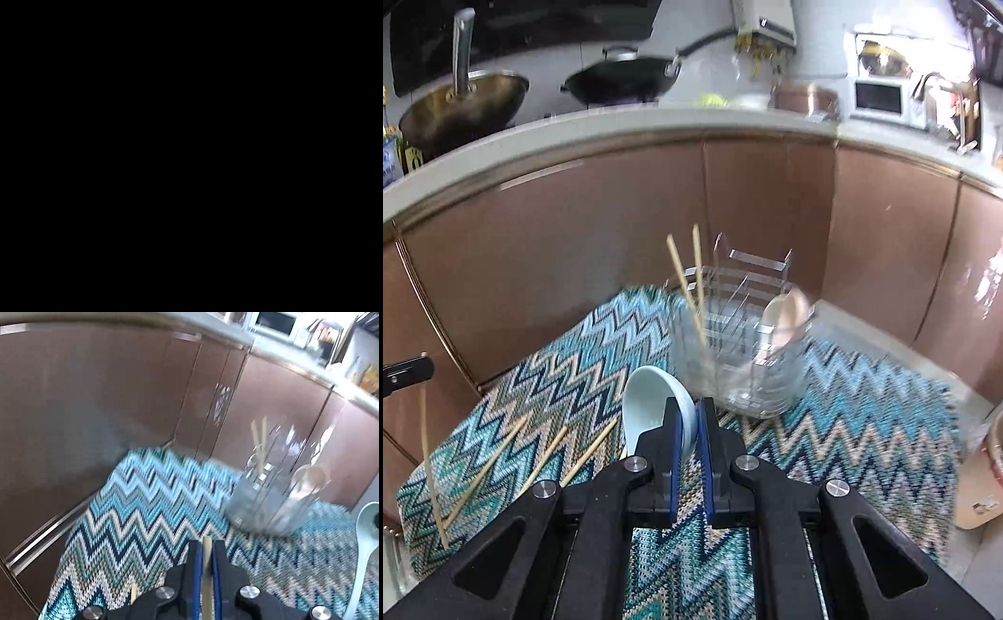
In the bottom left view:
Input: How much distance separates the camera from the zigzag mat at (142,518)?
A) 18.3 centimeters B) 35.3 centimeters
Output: B)
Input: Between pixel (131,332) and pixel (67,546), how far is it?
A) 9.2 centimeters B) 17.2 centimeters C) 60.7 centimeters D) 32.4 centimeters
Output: D)
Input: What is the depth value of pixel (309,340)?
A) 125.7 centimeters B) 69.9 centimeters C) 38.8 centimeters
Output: A)
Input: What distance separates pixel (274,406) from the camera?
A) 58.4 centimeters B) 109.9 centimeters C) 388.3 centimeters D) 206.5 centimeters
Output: B)
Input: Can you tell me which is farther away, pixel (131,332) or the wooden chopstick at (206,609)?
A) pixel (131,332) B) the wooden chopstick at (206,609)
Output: A)
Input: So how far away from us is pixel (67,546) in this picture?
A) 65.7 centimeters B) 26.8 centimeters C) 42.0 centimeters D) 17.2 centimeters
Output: B)
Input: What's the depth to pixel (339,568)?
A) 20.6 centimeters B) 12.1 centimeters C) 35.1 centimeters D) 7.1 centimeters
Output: C)
